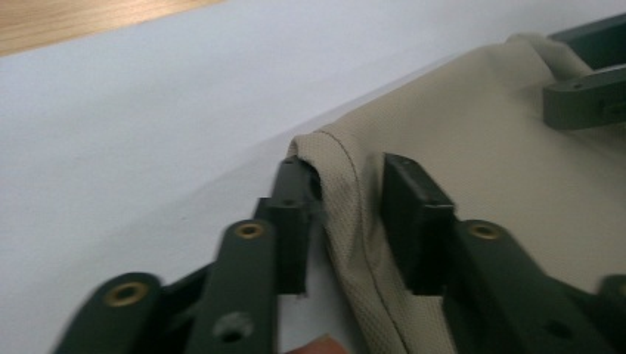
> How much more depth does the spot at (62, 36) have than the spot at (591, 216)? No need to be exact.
1 in
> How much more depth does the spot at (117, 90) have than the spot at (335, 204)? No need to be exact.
1 in
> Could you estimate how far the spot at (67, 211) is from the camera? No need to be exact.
4 in
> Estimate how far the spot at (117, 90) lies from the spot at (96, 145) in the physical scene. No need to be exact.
1 in
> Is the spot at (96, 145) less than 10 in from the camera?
yes
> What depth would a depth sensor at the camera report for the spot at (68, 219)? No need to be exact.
4 in
